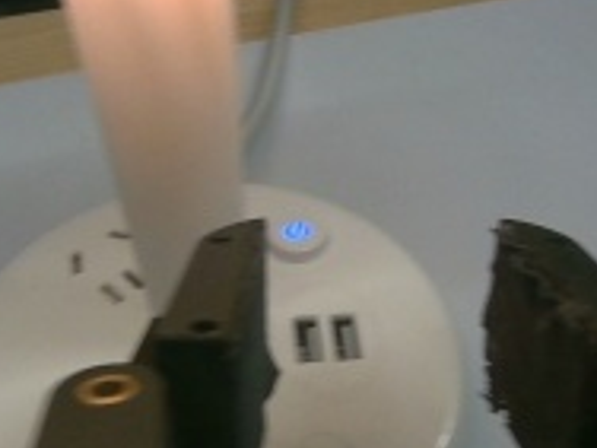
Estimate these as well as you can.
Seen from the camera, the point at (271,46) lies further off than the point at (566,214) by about 6.9 centimetres.
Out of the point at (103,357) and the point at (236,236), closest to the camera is the point at (236,236).
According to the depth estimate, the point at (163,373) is 7.3 centimetres from the camera.
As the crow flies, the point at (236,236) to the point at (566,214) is 16.1 centimetres.
